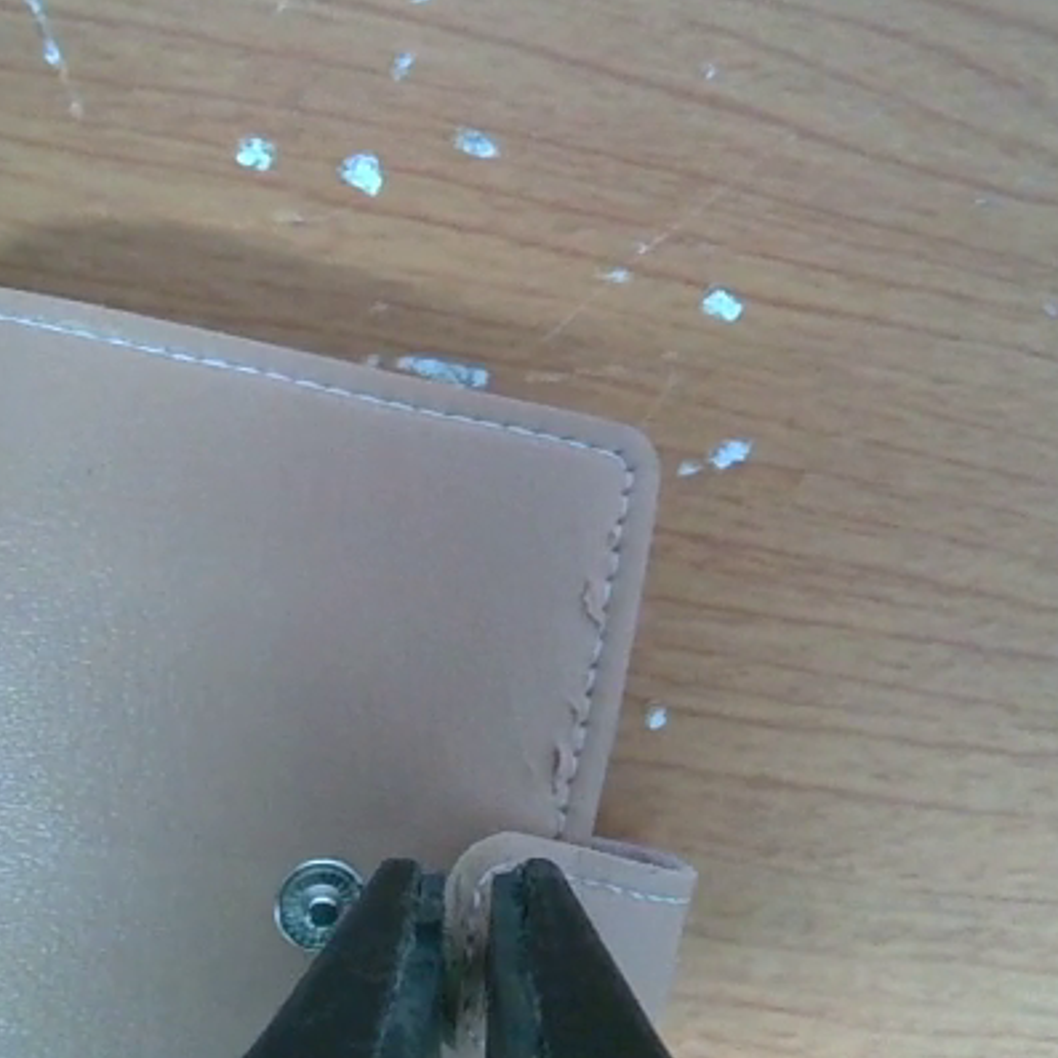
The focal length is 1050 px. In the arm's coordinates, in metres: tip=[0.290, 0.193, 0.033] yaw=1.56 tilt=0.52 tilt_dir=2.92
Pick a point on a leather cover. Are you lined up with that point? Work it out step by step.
Leather cover: pixel (211, 608)
Where the gripper would land: (475, 895)
Gap right in the image: about -0.024 m
Gap up in the image: about 0.027 m
Image right, in the arm's axes = (cos(yaw), sin(yaw)) = (cos(1.56), sin(1.56)) = (0.011, 1.000)
Image up, in the arm's axes = (-sin(yaw), cos(yaw)) = (-1.000, 0.011)
Move = gap right * image right + gap up * image up = -0.024 * (0.011, 1.000) + 0.027 * (-1.000, 0.011) = (-0.027, -0.024) m
Goal = tip + move = (0.290, 0.193) + (-0.027, -0.024) = (0.263, 0.169) m
Distance to move = sqrt((-0.027)^2 + (-0.024)^2) = 0.036 m
Lined up (within 0.02 m)? 0.036 >= 0.02, so no
